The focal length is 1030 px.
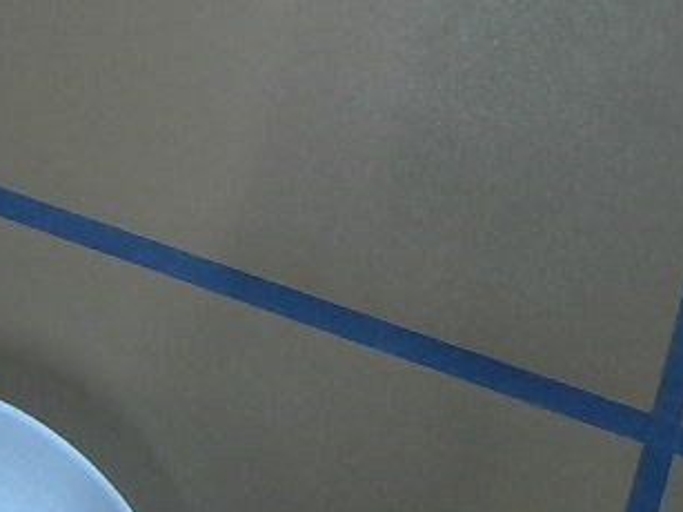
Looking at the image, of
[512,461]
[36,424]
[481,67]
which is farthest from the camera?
[481,67]

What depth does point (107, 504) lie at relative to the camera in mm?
323

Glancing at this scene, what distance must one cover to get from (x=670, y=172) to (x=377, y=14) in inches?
4.66

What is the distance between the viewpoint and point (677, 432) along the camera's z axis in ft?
1.14

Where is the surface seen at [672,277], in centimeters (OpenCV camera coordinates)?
(11.2, 0.7, 35.7)

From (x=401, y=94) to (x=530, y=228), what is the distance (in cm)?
6.6

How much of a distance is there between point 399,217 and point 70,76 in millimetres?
131

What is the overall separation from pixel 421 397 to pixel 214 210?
0.10m

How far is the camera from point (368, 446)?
0.35m

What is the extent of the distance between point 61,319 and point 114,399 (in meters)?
0.03

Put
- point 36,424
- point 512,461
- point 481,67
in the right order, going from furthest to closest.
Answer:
1. point 481,67
2. point 512,461
3. point 36,424

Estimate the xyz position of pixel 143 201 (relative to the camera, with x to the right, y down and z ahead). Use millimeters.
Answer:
(-70, -19, 363)

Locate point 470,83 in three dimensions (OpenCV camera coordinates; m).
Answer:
(0.047, -0.062, 0.369)

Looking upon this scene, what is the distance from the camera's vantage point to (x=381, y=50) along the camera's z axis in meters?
0.37

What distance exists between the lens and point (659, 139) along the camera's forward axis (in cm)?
36.5

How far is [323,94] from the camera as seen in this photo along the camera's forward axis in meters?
0.37

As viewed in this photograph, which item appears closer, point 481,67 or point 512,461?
point 512,461

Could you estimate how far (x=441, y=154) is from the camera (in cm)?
36.5

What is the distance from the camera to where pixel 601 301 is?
1.167 ft

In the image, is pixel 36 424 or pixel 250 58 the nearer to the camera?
pixel 36 424

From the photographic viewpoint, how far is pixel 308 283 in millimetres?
357
